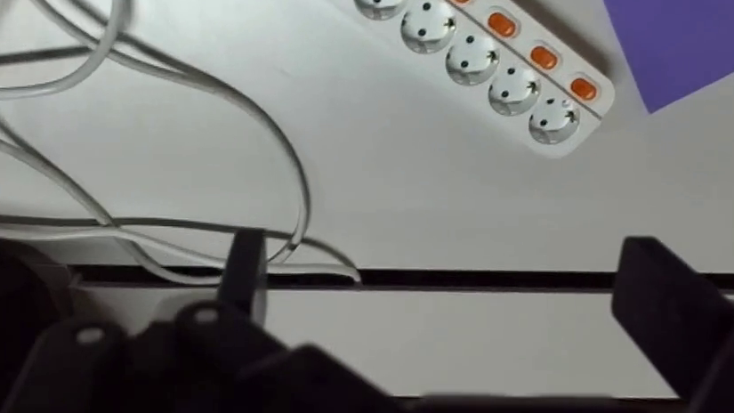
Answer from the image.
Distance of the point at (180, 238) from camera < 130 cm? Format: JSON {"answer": true}
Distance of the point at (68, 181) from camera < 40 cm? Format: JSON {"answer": false}
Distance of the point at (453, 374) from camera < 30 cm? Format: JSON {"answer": false}
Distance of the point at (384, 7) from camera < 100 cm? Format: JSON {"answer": true}
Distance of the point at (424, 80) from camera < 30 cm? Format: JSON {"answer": false}
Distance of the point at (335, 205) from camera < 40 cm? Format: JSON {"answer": false}
